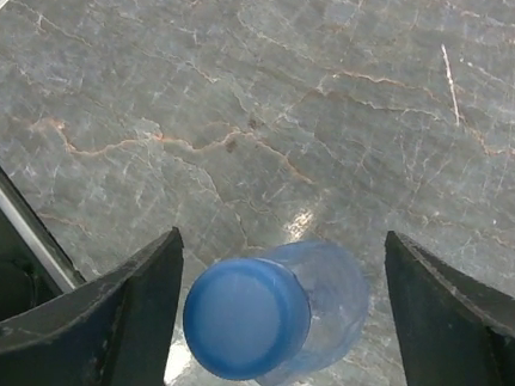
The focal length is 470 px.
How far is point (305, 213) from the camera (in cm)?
35.3
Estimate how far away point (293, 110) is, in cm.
37.5
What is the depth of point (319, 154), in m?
0.362
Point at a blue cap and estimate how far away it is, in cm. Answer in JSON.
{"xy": [246, 308], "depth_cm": 12.4}
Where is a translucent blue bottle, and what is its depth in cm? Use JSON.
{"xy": [275, 316], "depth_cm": 12.2}
